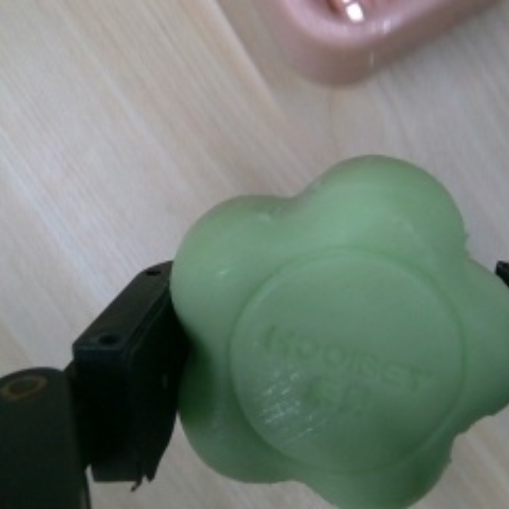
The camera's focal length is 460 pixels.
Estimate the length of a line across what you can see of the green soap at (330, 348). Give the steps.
Actual span ≈ 5.4 cm
Endpoints: (180, 400), (508, 288)
Span in the image = √((508 − 180)² + (400 − 288)²) = 347 px
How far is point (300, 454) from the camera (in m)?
0.068
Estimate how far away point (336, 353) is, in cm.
6.4
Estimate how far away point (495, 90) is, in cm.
15.2
